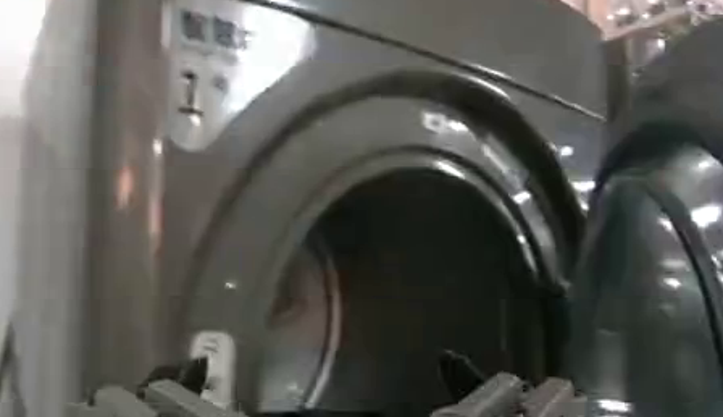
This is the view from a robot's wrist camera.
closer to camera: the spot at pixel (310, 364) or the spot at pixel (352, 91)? The spot at pixel (352, 91).
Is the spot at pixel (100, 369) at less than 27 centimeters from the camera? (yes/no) No.
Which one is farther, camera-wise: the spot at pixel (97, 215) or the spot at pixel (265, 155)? The spot at pixel (265, 155).
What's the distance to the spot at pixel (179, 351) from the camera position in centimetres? About 38.0 centimeters.
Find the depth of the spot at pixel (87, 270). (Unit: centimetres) About 36.2 centimeters.
